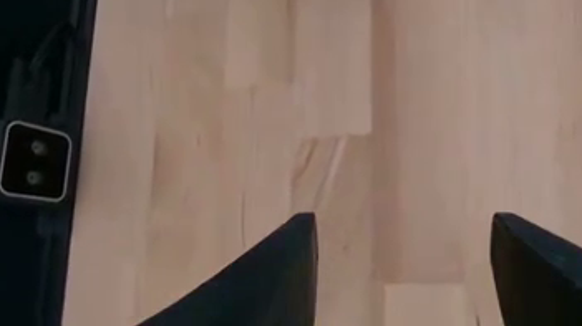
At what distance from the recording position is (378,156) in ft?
0.94

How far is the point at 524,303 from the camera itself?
0.282 feet

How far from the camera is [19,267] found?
0.40 metres

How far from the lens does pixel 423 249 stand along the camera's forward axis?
0.881ft

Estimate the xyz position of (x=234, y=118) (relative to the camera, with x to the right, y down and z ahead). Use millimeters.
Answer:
(-32, -27, 328)

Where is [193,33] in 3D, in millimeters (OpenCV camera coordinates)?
(-62, -83, 353)

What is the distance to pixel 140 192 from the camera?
34.5 centimetres

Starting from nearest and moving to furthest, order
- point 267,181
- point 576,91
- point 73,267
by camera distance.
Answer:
point 576,91
point 267,181
point 73,267

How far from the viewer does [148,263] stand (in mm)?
334

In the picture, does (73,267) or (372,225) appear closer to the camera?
(372,225)

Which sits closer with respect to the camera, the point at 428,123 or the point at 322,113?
the point at 428,123

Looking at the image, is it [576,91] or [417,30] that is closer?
[576,91]

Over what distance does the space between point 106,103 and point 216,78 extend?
0.268 feet

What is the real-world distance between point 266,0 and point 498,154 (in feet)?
0.56

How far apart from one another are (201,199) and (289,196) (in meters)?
0.06

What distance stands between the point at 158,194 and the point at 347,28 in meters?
0.15

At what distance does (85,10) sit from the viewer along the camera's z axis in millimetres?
395

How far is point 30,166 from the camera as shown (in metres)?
0.34

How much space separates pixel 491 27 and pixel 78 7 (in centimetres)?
28.7

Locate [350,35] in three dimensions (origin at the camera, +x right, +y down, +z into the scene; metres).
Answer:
(0.035, -0.074, 0.307)

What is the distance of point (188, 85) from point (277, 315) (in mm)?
291

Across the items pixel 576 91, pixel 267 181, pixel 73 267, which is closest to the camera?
pixel 576 91

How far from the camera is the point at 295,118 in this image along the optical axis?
1.020 ft
